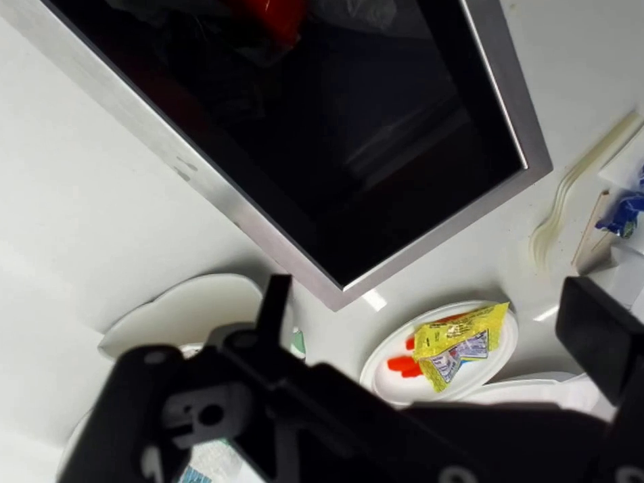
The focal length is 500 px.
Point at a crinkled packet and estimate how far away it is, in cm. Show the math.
Location: (458, 339)
Endpoints: (420, 366), (505, 302)
Apparent size = sqrt((505 - 420)**2 + (366 - 302)**2) = 106 px
True size ~ 9.2 cm
Distance = focal length * true size / apparent size = 500 * 9.2 / 106 = 43.4 cm
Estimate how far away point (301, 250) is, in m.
0.326
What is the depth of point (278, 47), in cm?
57.8
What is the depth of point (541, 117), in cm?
31.6
